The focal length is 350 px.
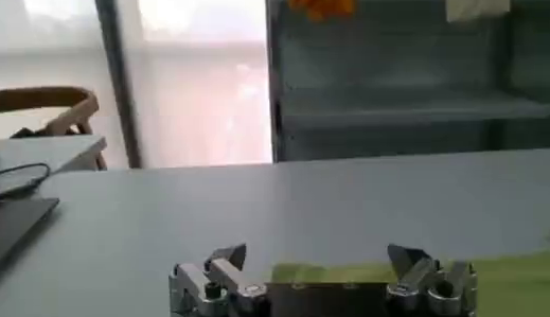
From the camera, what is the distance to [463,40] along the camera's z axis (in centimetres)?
137.8

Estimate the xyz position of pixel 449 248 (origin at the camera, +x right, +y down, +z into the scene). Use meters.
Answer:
(0.167, 0.086, 0.322)

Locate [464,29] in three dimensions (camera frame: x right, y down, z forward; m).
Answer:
(0.762, -0.520, 1.361)

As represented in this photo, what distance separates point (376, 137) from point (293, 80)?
43.1 centimetres

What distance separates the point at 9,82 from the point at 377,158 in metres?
1.808

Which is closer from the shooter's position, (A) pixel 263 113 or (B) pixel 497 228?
(B) pixel 497 228

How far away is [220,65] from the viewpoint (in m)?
1.608

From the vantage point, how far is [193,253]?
339 mm

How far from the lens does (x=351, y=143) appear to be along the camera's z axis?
1486 millimetres

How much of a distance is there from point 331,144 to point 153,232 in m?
1.175

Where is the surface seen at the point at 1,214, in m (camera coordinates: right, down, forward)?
(-0.303, 0.063, 0.404)

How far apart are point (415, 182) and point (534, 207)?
13.7 cm

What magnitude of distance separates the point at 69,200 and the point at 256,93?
125.4cm

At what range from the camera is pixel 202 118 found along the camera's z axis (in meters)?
1.703

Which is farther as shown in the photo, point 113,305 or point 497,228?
point 497,228

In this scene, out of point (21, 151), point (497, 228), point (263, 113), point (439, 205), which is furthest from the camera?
point (263, 113)

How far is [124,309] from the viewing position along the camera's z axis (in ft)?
0.905

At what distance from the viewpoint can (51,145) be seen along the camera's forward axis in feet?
2.224

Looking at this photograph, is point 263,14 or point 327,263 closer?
point 327,263

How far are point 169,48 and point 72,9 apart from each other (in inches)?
16.65

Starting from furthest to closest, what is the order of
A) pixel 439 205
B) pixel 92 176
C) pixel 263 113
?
pixel 263 113 > pixel 92 176 > pixel 439 205

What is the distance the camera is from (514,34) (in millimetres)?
1314

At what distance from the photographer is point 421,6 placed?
1326 millimetres
